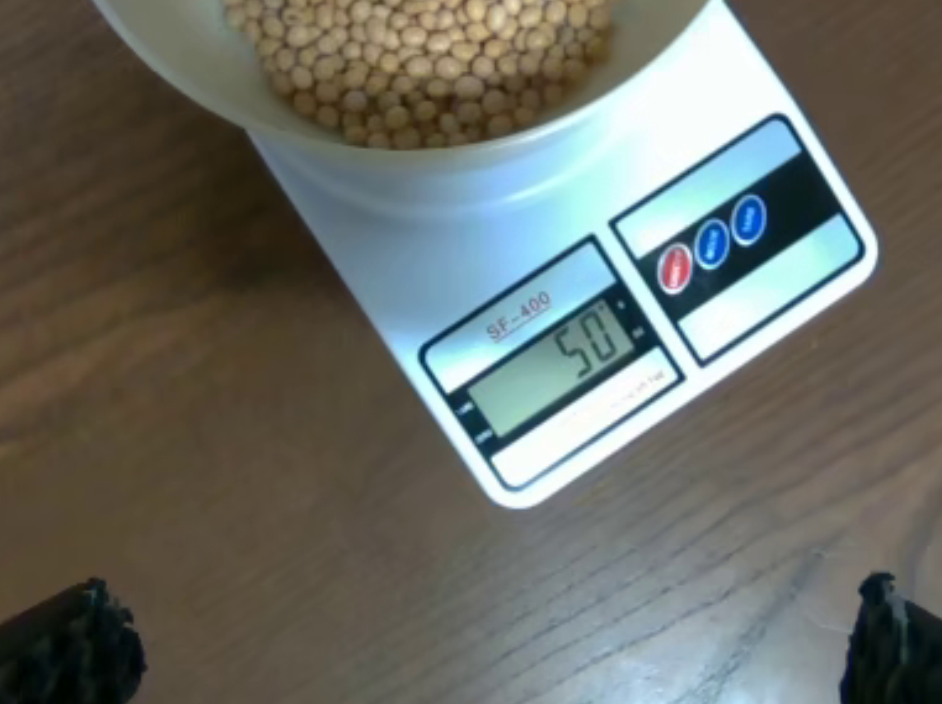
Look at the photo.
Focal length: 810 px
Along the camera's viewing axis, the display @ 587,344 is 25.4cm out.
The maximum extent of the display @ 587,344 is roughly 5.1cm.
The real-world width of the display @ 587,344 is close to 1.9cm.
